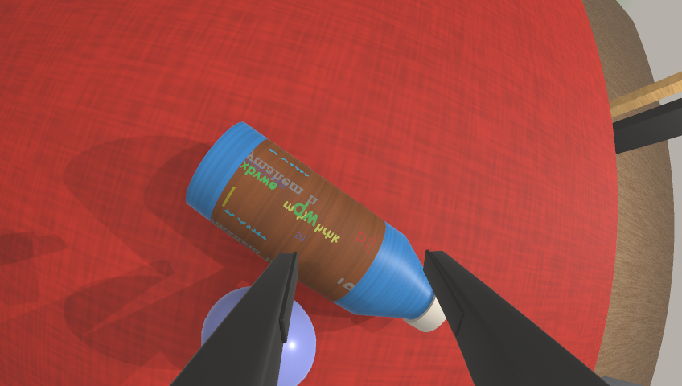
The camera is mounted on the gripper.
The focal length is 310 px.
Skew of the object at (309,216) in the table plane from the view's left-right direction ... 33°
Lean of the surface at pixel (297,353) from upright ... 53°
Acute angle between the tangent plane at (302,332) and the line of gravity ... 38°
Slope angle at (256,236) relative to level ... 45°
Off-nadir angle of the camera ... 17°
